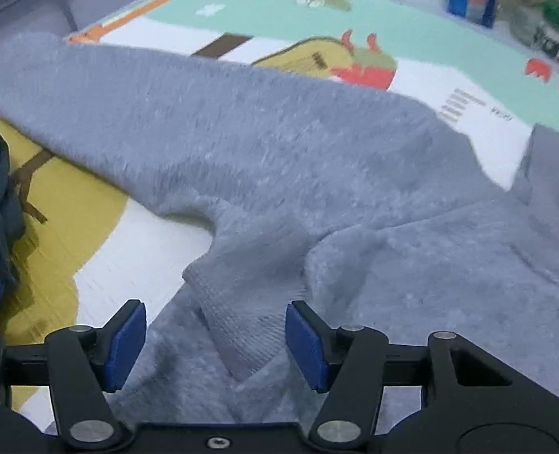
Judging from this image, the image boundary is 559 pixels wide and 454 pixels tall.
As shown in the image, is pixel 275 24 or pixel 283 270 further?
pixel 275 24

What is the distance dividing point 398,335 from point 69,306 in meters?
0.20

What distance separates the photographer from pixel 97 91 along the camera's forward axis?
350 millimetres

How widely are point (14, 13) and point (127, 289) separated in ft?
3.83

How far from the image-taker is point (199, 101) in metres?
0.33

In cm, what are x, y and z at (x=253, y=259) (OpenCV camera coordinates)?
(-1.2, 1.6, 20.2)

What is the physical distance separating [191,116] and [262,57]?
131mm

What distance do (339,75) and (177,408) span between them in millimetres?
315

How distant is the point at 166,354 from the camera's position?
0.21m

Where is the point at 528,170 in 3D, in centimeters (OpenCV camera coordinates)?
(19.6, -4.2, 28.7)

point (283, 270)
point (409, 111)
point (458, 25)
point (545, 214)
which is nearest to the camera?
point (283, 270)

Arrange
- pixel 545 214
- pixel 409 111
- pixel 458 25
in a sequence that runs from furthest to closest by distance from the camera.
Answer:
1. pixel 458 25
2. pixel 409 111
3. pixel 545 214

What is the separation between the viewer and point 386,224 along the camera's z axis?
9.66 inches

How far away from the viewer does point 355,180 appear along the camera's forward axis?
270 millimetres

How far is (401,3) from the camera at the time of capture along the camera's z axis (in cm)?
46.6

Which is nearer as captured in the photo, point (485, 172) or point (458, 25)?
point (485, 172)

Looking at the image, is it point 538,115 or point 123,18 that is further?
point 123,18

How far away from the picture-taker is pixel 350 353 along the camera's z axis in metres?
0.09

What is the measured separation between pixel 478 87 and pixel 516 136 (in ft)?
0.23

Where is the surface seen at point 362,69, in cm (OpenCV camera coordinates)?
(8.3, -14.9, 38.4)

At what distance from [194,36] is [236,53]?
7.0cm

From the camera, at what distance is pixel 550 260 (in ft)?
0.74

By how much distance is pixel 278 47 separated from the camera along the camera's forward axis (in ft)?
1.35
